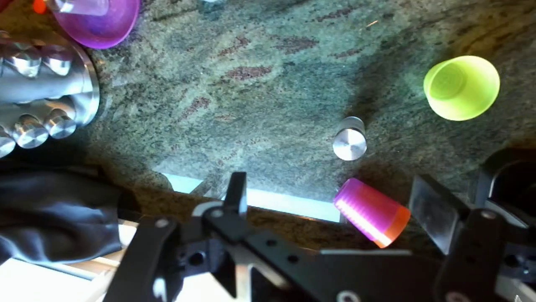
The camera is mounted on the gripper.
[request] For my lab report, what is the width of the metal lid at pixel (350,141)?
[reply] ~4.4 cm
